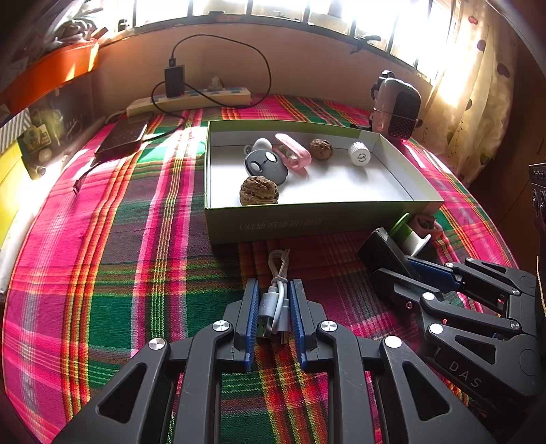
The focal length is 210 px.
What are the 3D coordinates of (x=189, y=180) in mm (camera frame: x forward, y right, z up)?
(190, -81, 51)

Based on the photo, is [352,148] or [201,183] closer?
[201,183]

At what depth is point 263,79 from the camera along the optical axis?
423mm

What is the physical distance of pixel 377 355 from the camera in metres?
0.063

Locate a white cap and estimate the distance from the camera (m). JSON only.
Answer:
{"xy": [358, 154], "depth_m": 0.233}

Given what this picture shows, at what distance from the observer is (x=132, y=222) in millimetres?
149

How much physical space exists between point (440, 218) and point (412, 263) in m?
0.147

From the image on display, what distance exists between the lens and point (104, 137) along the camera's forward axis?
0.254 meters

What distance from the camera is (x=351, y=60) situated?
0.402 m

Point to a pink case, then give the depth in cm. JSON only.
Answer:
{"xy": [293, 150], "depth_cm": 20.3}

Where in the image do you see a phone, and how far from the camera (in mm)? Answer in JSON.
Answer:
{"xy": [125, 137], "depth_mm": 221}

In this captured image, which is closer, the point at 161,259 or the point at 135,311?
the point at 135,311

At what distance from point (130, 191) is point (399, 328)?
0.263 m

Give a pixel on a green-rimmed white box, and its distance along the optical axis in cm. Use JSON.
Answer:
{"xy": [321, 218], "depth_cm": 14.6}

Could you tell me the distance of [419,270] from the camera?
0.414 ft

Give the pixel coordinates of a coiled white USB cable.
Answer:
(276,300)

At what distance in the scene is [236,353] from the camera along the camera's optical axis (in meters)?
0.068

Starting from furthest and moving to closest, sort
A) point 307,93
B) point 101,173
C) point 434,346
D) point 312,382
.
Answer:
point 307,93 > point 101,173 > point 312,382 > point 434,346

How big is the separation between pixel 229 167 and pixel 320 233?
114 mm

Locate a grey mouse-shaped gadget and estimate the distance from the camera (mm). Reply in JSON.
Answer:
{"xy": [264, 162], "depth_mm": 185}

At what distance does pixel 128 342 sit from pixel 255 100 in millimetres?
469

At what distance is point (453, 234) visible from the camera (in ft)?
0.645

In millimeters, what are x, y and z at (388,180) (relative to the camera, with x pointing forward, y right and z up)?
(239, 150, 67)
